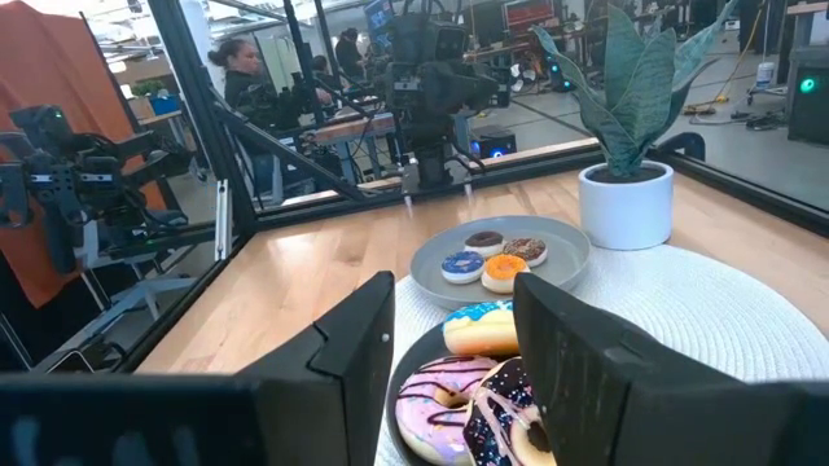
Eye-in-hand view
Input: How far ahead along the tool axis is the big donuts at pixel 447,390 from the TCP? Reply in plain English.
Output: Projected onto the approach axis, the distance from the fingertips to the big donuts at pixel 447,390 comes to 12.9 centimetres.
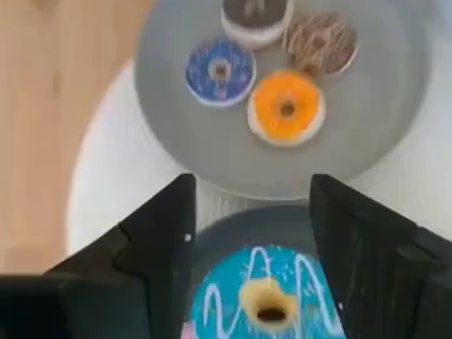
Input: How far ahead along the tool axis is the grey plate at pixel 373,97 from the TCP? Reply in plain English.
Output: Projected onto the approach axis, the distance from the fingertips to the grey plate at pixel 373,97 comes to 15.7 centimetres.
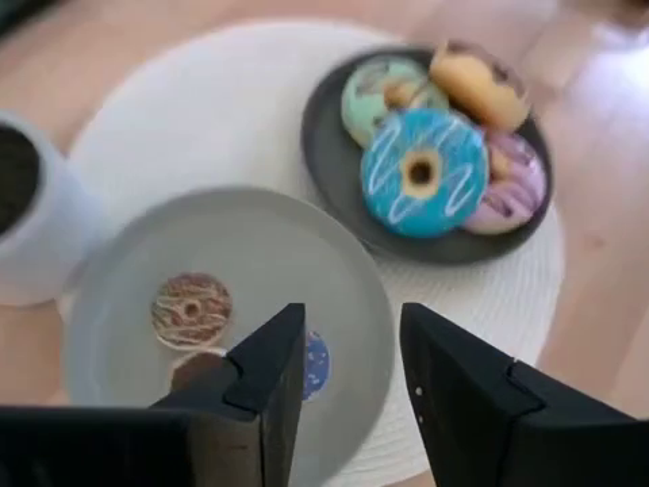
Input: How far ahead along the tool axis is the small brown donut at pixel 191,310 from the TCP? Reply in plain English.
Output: Projected onto the approach axis, the distance from the fingertips to the small brown donut at pixel 191,310 comes to 14.3 centimetres.
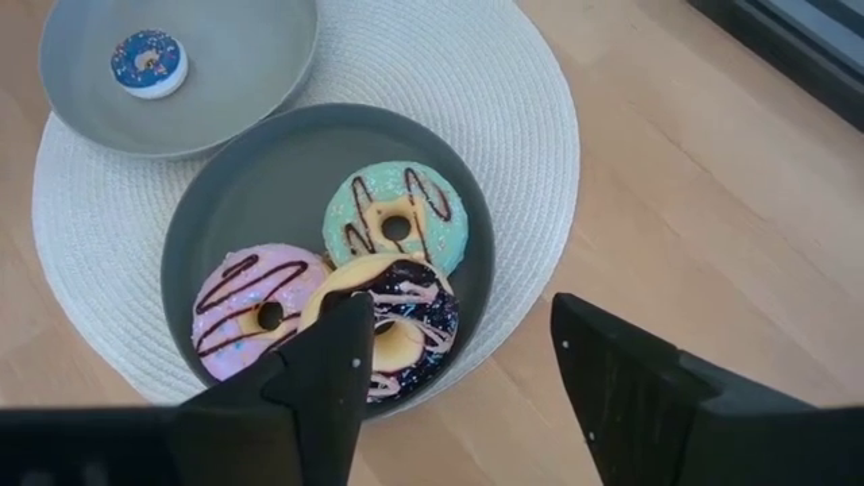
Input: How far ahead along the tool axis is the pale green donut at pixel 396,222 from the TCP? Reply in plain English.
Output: Projected onto the approach axis, the distance from the fingertips to the pale green donut at pixel 396,222 comes to 14.8 centimetres.
